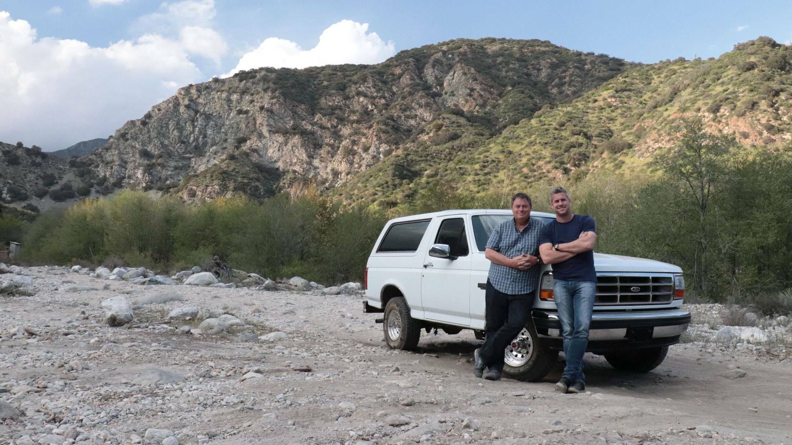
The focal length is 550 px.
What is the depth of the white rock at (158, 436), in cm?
407.4
